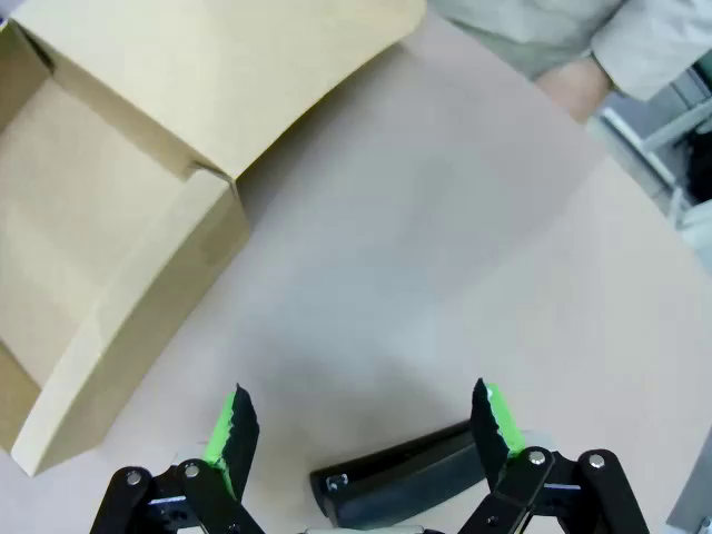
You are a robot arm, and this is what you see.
Q: how far away is the black stapler at (401, 484) from the camera in this shot
A: 19.6 cm
Q: Please verify whether the lens is less than 40 cm from pixel (238, 167). Answer yes or no.
A: yes
Q: From the camera, how far is pixel (670, 255)?
A: 30.9 cm
Q: Give the depth of pixel (78, 104) relative to the camera.
A: 24.8 cm
Q: Work out how far pixel (313, 515) is from the camera's viewpoint.
A: 23.1 cm
Q: From pixel (238, 167), how far is pixel (292, 334)?
A: 11.5 cm
